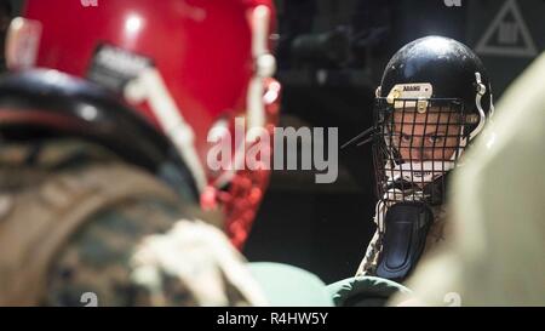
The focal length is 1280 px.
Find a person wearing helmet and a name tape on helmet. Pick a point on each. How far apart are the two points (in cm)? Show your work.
Person wearing helmet: at (417, 160), depth ≈ 269.7 cm
Name tape on helmet: at (411, 95), depth ≈ 271.0 cm
Gap in the image plane ≈ 13.9 cm
Depth gap = 271.0 - 269.7 = 1.3 cm
Straight-line distance = √(gap in the image plane² + depth gap²) = √(13.9² + 1.3²) = 14.0 cm
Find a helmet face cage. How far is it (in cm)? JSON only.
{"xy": [418, 147], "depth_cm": 269.8}
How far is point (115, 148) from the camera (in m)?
1.625
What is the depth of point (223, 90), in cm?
208.4
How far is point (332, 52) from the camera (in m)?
2.920
